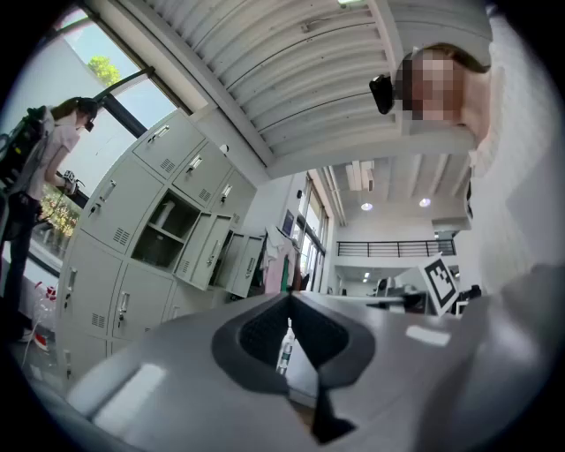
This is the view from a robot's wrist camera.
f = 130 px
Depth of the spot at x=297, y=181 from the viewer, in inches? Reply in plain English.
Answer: Measured from the camera, the spot at x=297, y=181 is 119.4 inches away.
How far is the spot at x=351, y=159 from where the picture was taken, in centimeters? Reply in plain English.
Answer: Seen from the camera, the spot at x=351, y=159 lies at a depth of 151.0 centimeters.
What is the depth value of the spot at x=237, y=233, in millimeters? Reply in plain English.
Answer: The range from the camera to the spot at x=237, y=233 is 1017 millimeters.
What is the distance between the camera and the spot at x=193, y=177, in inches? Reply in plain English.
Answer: The spot at x=193, y=177 sits 28.4 inches from the camera.
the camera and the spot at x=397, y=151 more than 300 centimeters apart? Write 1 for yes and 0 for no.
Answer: 0
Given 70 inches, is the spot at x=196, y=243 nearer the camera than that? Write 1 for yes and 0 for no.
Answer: 1
